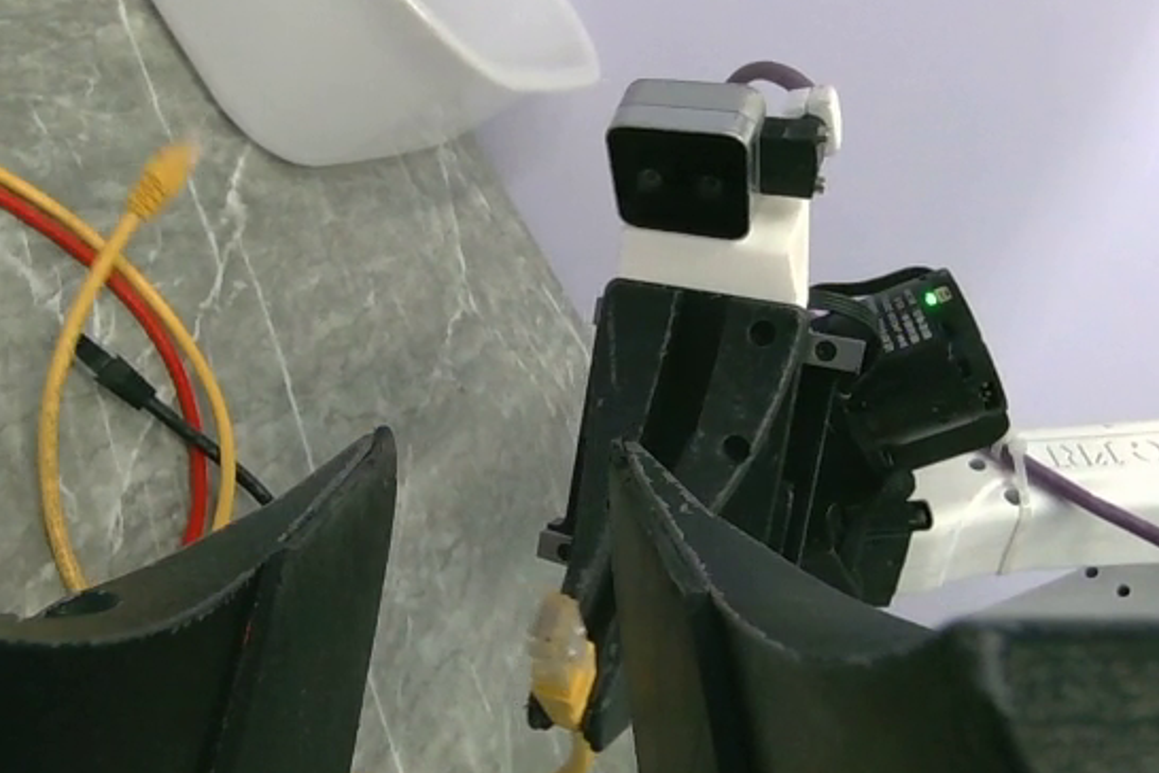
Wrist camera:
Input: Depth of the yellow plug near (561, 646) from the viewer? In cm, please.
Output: 16.2 cm, roughly.
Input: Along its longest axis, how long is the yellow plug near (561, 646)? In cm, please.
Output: I'd guess 2.9 cm.
